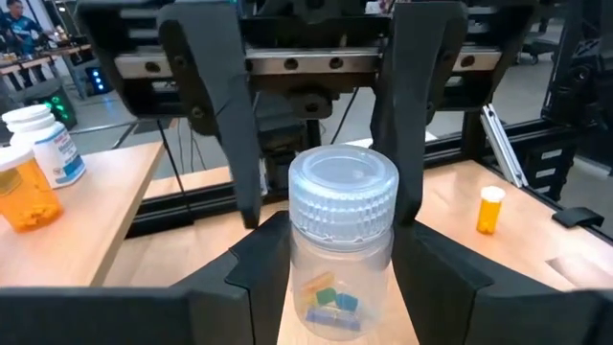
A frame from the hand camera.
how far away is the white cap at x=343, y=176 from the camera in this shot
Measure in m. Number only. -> 0.088
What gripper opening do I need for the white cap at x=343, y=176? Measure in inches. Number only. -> 1.1
